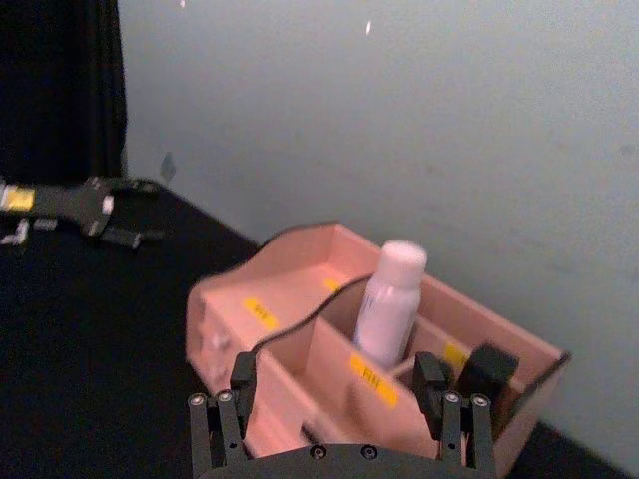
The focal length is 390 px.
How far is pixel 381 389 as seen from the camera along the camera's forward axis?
29.4 cm

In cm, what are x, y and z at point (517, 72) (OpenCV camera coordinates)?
(19.4, -16.2, 37.7)

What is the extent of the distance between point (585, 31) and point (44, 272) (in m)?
0.66

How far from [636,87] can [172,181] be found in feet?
2.69

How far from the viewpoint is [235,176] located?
0.72 m

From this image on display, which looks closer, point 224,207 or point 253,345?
point 253,345

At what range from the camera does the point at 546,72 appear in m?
0.36

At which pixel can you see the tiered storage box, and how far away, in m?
[299,349], 0.351 m

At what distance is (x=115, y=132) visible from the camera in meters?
0.97

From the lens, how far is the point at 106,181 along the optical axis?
44.6 centimetres

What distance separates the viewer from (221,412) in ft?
0.42

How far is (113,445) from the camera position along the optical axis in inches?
12.55

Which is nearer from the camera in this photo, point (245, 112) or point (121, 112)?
point (245, 112)

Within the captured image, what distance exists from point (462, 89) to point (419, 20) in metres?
0.09

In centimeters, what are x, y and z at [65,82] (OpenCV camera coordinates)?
(-56.5, -35.3, 87.3)

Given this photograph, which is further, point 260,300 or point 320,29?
point 320,29

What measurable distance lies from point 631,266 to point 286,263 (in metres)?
0.33

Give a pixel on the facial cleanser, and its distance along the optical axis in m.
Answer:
(390, 303), 0.297 m

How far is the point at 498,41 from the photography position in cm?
38.2
